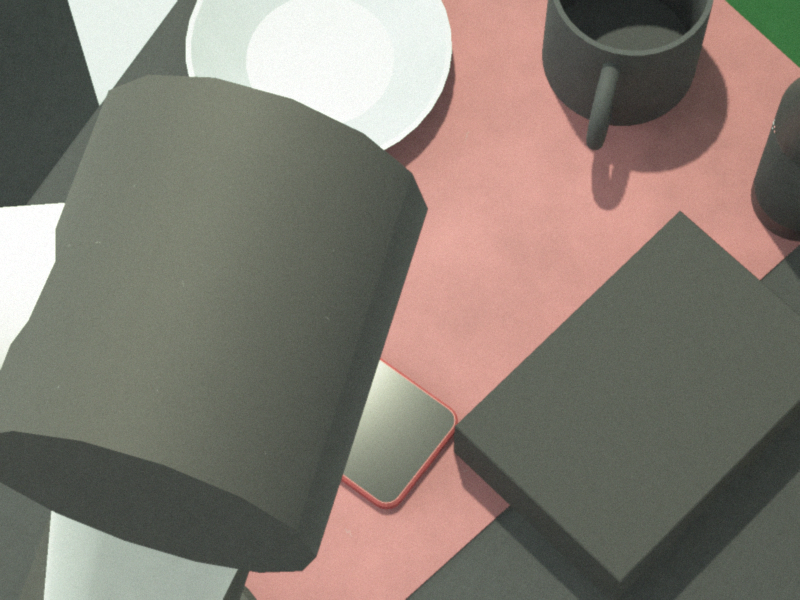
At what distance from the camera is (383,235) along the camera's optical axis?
23.28 inches

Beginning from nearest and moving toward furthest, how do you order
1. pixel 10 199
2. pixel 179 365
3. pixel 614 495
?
pixel 179 365, pixel 614 495, pixel 10 199

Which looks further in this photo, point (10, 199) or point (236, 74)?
point (10, 199)

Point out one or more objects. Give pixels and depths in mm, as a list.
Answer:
- mug (619, 72): 1212 mm

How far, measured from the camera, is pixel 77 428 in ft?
1.80

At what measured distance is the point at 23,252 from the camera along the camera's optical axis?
0.59 m

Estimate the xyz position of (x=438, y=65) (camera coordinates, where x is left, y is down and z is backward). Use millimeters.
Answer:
(-22, -135, -1273)

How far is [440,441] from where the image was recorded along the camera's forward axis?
47.32 inches

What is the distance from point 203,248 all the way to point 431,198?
705mm

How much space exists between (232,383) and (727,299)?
0.67 meters

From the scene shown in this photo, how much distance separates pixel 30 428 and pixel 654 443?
65.0 cm

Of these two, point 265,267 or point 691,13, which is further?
point 691,13

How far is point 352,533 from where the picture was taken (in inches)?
46.93

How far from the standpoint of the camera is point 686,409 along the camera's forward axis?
3.832 feet

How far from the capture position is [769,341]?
46.52 inches

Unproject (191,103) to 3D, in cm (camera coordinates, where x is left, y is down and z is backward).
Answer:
(5.5, -5.2, -58.1)

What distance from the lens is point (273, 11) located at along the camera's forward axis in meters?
1.30

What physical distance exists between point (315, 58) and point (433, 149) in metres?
0.09
